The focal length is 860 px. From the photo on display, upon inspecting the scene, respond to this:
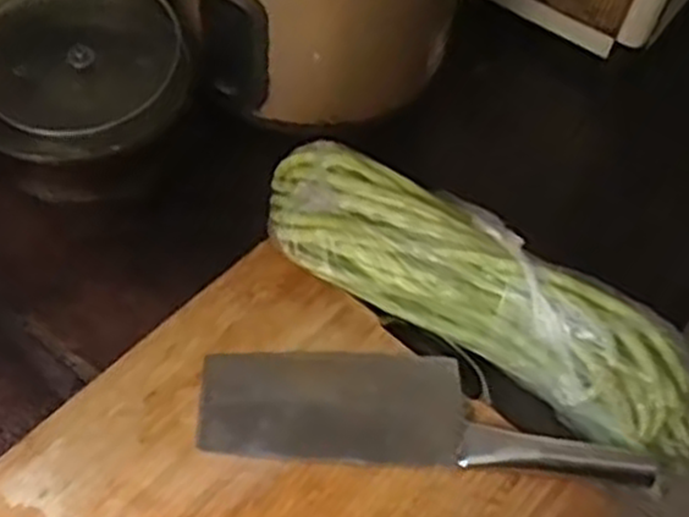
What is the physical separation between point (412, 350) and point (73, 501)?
0.26m

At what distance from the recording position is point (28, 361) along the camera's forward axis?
2.100ft

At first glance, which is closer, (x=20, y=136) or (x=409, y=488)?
(x=409, y=488)

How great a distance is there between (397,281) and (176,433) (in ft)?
0.63

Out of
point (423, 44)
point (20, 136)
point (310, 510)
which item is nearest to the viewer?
point (310, 510)

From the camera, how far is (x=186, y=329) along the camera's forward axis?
0.65 metres

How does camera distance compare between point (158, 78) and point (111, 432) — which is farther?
point (158, 78)

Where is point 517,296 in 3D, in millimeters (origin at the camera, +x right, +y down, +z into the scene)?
(123, 27, 618)

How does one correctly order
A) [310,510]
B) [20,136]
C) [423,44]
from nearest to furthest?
[310,510] → [20,136] → [423,44]

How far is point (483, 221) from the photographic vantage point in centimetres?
64.3

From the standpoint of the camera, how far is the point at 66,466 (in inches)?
22.74

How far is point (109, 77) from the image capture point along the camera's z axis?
695 millimetres

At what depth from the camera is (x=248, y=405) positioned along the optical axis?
0.61m

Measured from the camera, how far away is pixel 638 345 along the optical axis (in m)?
0.60

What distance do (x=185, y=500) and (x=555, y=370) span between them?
0.898 feet

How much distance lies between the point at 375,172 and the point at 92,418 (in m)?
0.27

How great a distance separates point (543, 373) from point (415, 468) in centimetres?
11.7

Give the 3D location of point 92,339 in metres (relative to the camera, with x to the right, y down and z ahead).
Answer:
(-0.194, 0.062, 0.658)

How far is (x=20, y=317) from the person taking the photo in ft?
2.17

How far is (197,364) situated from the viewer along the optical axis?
2.058ft

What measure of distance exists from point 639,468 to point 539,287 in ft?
0.45

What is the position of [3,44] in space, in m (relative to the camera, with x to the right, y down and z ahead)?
(-0.274, -0.172, 0.688)

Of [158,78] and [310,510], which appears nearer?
[310,510]
